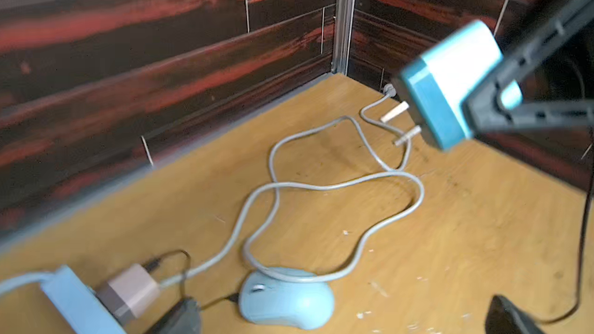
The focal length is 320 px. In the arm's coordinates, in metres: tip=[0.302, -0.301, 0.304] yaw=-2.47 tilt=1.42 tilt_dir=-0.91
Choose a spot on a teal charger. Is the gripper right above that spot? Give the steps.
Teal charger: at (445, 85)
Where the gripper would land: below the image
Error right in the image ≈ 0.043 m
Error up in the image ≈ 0.072 m
Image right, in the arm's axes = (cos(yaw), sin(yaw)) = (cos(-2.47), sin(-2.47)) = (-0.783, -0.622)
Image up, in the arm's axes = (-sin(yaw), cos(yaw)) = (0.622, -0.783)
Move = error right · image right + error up · image up = 0.043 · (-0.783, -0.622) + 0.072 · (0.622, -0.783) = (0.011, -0.083) m
Goal = tip + move = (0.302, -0.301) + (0.011, -0.083) = (0.313, -0.384) m
Length of the move = √(0.011² + (-0.083)²) = 0.084 m
Lined up (within 0.02 m)? 0.084 ≥ 0.02, so no
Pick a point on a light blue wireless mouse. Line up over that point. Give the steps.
Light blue wireless mouse: at (286, 304)
Where the gripper would land: below the image
Error right in the image ≈ -0.037 m
Error up in the image ≈ 0.130 m
Image right, in the arm's axes = (cos(yaw), sin(yaw)) = (cos(-2.47), sin(-2.47)) = (-0.783, -0.622)
Image up, in the arm's axes = (-sin(yaw), cos(yaw)) = (0.622, -0.783)
Move = error right · image right + error up · image up = -0.037 · (-0.783, -0.622) + 0.130 · (0.622, -0.783) = (0.110, -0.079) m
Goal = tip + move = (0.302, -0.301) + (0.110, -0.079) = (0.412, -0.380) m
Length of the move = √(0.110² + (-0.079)²) = 0.135 m
Lined up before the move (within 0.02 m)? 0.135 ≥ 0.02, so no
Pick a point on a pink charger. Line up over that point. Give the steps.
Pink charger: at (129, 294)
Where the gripper would land: below the image
Error right in the image ≈ -0.201 m
Error up in the image ≈ 0.128 m
Image right, in the arm's axes = (cos(yaw), sin(yaw)) = (cos(-2.47), sin(-2.47)) = (-0.783, -0.622)
Image up, in the arm's axes = (-sin(yaw), cos(yaw)) = (0.622, -0.783)
Move = error right · image right + error up · image up = -0.201 · (-0.783, -0.622) + 0.128 · (0.622, -0.783) = (0.237, 0.025) m
Goal = tip + move = (0.302, -0.301) + (0.237, 0.025) = (0.539, -0.276) m
Length of the move = √(0.237² + 0.025²) = 0.238 m
Lined up before the move (within 0.02 m)? 0.238 ≥ 0.02, so no
